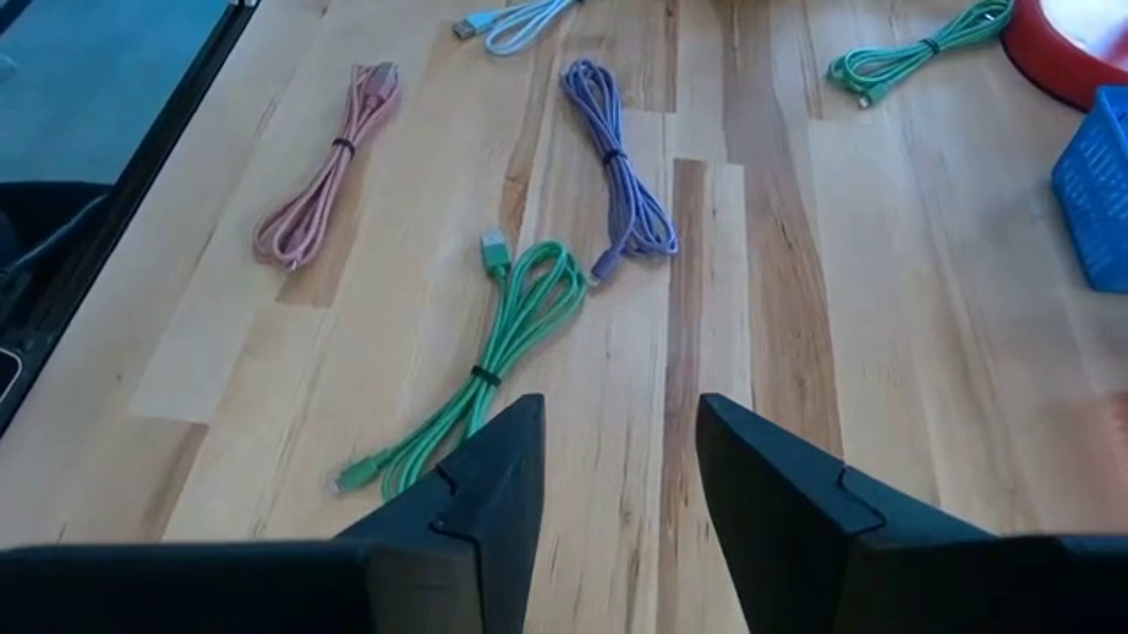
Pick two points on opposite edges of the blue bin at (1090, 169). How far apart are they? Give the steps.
True size ≈ 10.0 cm
Edge pixels: (1090, 113), (1090, 284)
Size in the image = 284 − 113 = 171 px
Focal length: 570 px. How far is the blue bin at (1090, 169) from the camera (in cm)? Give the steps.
Depth = focal length × true size / size in the image = 570 × 10.0 / 171 = 33.3 cm
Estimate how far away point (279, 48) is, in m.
0.405
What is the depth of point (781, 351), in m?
0.303
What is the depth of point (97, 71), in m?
1.591
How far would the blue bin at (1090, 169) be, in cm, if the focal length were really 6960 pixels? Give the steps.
Depth = focal length × true size / size in the image = 6960 × 10.0 / 171 = 407.0 cm
